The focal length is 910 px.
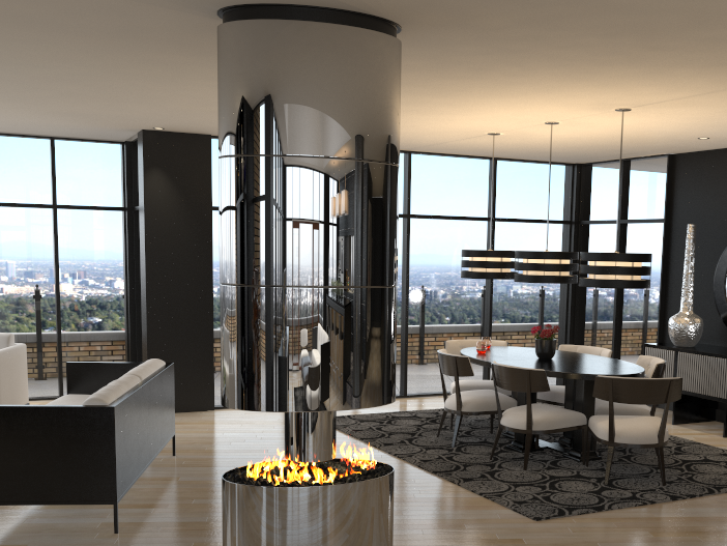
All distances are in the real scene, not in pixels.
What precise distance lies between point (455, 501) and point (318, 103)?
2.95 meters

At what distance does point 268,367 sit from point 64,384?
20.9 ft

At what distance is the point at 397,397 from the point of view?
10.2 m

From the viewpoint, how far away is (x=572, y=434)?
7.66m

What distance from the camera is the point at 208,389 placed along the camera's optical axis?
9.31 metres

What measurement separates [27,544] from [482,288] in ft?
21.7

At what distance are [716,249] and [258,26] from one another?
20.8 feet

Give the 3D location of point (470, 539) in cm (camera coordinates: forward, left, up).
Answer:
(517, -62, -155)

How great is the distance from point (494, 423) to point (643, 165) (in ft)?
11.6

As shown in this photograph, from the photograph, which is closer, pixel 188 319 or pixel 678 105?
pixel 678 105

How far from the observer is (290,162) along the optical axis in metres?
4.28

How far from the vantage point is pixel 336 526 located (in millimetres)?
4378

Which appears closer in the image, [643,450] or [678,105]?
[678,105]

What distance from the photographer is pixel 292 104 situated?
14.0 feet

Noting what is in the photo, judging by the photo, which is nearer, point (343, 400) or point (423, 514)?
point (343, 400)

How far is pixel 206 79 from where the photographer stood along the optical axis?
6.23 m

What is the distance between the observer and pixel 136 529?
17.5ft

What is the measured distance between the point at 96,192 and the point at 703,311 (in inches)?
256

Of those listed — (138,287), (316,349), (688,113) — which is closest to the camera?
(316,349)

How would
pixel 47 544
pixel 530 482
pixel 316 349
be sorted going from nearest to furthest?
pixel 316 349, pixel 47 544, pixel 530 482

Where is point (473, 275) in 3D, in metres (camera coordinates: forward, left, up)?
(8.35, -1.01, -0.02)

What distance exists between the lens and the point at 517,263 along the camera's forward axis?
7665 mm

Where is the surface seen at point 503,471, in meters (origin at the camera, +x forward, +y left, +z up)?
(6.73, -1.06, -1.49)
